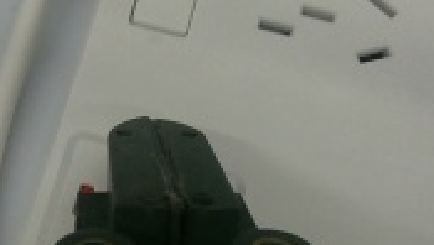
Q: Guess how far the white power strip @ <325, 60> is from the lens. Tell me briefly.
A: That's 131 mm.
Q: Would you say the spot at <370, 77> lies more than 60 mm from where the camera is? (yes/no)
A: yes
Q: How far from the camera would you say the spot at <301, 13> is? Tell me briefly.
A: It's about 136 mm away.
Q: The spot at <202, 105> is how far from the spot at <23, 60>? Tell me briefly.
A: About 49 mm.
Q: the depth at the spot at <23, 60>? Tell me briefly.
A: Roughly 133 mm.
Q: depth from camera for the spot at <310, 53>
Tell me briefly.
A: Looks like 131 mm.
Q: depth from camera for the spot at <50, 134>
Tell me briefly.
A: I'd say 138 mm.
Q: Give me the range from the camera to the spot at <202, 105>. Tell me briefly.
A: Close to 121 mm.
